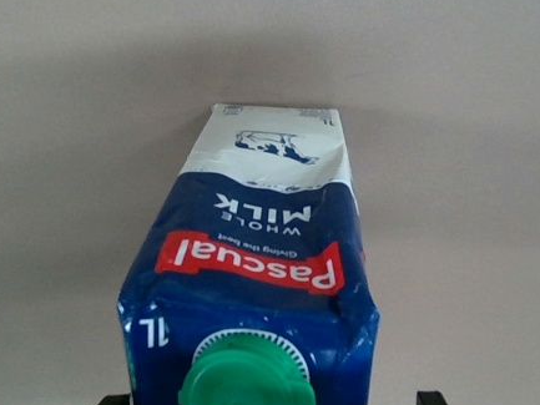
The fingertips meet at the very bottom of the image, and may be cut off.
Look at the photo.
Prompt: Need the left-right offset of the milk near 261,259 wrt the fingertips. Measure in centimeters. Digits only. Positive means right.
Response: -0.3

